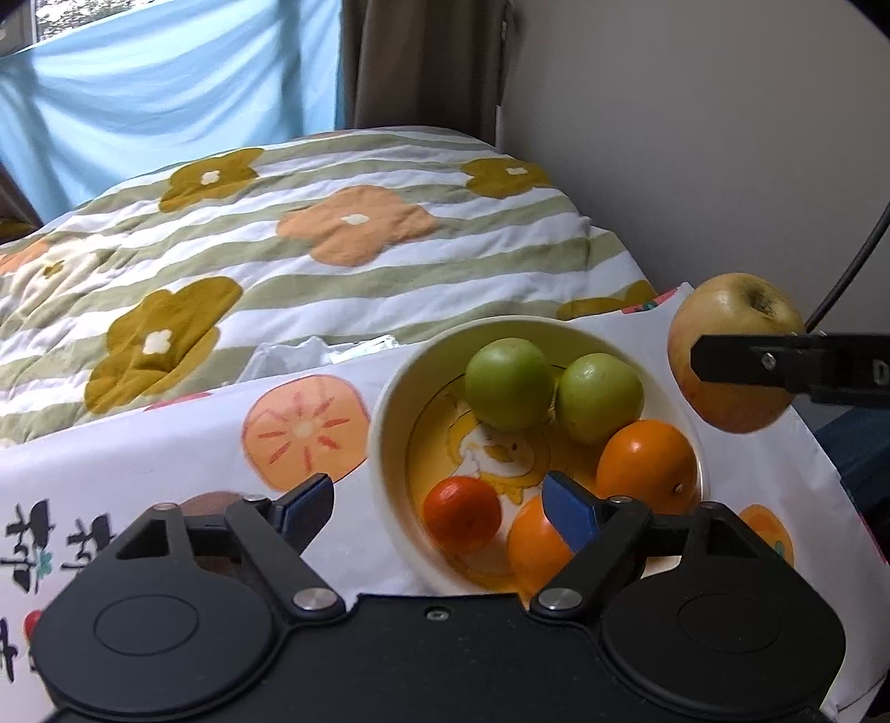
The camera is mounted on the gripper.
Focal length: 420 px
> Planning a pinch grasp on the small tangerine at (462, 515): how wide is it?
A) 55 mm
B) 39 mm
B
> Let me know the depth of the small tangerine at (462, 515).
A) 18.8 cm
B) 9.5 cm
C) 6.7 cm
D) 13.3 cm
A
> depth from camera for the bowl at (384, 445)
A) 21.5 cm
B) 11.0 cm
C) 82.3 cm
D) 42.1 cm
A
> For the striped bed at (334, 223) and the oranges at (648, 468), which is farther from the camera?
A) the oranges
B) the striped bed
B
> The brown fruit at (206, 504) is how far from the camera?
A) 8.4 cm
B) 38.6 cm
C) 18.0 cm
C
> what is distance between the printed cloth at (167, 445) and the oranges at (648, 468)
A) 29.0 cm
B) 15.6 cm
A
